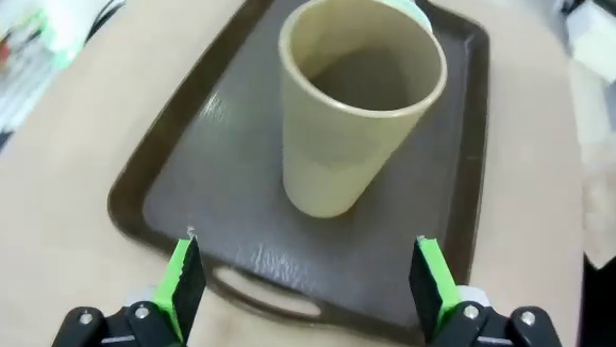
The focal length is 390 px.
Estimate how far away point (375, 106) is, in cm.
27.3
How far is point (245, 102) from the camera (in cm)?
36.6
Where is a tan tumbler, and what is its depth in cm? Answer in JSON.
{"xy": [364, 69], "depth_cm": 25.5}
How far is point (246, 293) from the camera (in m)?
0.28
